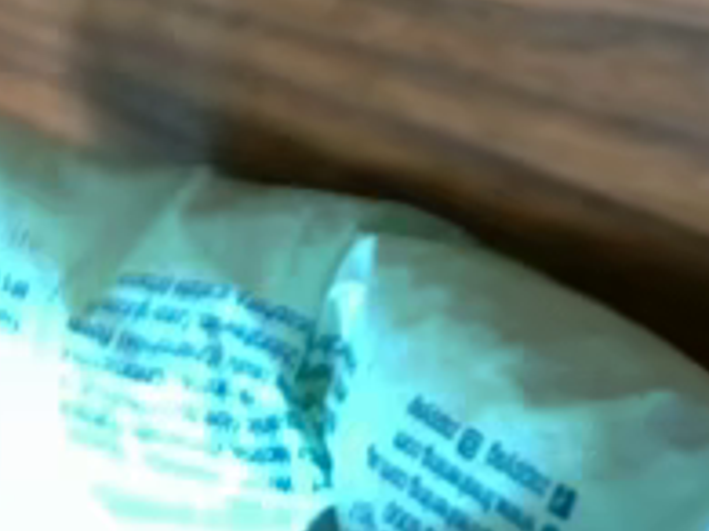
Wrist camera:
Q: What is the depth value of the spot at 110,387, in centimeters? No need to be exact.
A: The spot at 110,387 sits about 11 cm away.
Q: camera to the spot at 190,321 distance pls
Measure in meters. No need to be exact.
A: Somewhere near 0.10 m.
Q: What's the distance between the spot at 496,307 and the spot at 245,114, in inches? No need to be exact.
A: approx 2 in
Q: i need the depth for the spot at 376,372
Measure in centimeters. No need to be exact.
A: Roughly 9 cm from the viewpoint.
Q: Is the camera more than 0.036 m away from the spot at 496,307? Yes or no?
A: yes
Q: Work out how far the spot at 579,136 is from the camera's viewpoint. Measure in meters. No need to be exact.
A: About 0.10 m from the camera.
